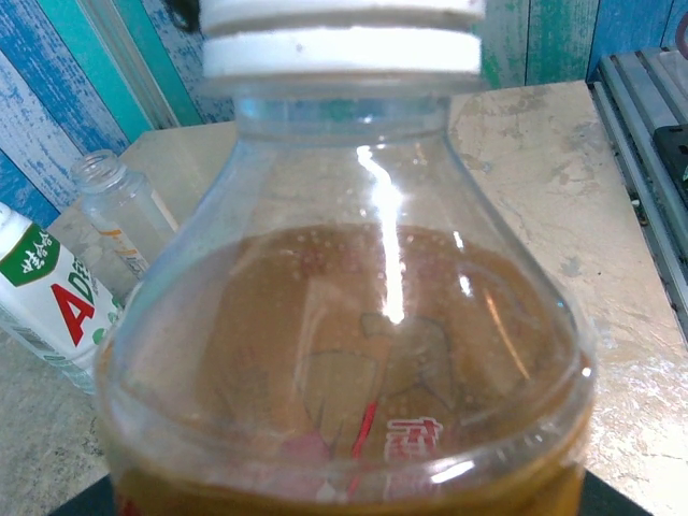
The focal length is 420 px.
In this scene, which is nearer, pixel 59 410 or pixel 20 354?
pixel 59 410

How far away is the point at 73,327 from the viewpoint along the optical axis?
29.5cm

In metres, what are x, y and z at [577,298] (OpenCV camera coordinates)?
(0.174, 0.030, 0.312)

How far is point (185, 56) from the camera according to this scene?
2.318 ft

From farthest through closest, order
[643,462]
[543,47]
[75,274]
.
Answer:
[543,47], [75,274], [643,462]

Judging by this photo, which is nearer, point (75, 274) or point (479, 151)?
point (75, 274)

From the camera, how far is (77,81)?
64.7 cm

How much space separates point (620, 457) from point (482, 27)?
54.8 centimetres

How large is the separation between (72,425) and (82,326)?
0.099 m

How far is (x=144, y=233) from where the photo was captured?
35.3 cm

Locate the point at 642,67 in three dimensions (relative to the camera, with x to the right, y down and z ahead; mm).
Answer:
(377, -243, 527)

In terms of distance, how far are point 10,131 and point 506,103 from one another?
657mm

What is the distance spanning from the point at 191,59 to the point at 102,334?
0.566 meters

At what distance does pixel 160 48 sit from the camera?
705 millimetres

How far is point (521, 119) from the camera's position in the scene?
50.1 centimetres

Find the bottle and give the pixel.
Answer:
(344, 356)

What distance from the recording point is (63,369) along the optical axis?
315 millimetres

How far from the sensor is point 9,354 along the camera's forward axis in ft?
1.355
